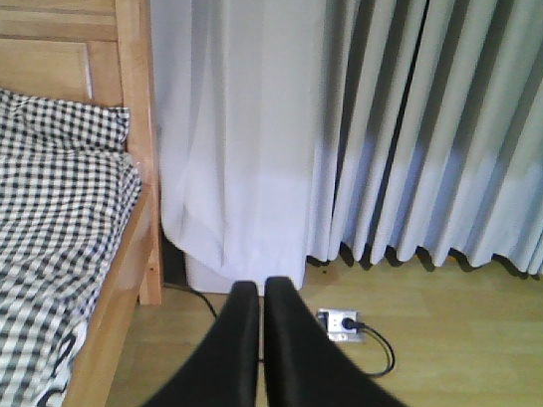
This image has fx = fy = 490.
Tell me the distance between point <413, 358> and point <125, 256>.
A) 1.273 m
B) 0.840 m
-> B) 0.840 m
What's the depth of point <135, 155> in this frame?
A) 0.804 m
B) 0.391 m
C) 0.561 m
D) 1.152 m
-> D) 1.152 m
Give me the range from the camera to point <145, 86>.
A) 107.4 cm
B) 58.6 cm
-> A) 107.4 cm
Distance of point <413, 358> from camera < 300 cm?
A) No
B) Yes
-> B) Yes
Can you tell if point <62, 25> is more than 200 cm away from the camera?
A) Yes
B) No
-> B) No
